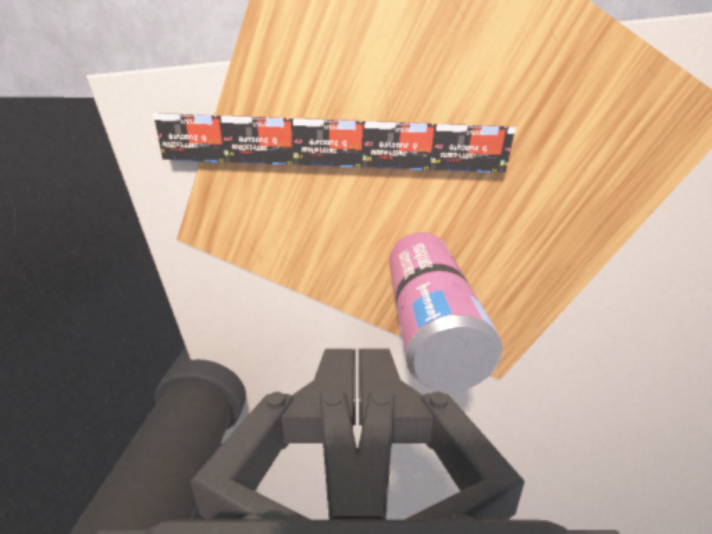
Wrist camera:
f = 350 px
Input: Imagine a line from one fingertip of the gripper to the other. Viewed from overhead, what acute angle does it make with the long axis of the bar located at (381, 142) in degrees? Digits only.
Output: 2
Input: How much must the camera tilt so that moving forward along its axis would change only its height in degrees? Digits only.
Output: 26
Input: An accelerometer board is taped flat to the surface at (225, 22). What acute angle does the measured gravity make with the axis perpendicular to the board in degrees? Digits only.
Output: 0
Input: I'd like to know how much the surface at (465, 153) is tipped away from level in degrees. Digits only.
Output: 0
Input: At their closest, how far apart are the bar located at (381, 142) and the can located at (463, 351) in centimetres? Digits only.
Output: 5.2
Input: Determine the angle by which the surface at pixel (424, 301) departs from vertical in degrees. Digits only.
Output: 0
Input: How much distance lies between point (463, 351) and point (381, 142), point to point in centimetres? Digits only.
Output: 16.0
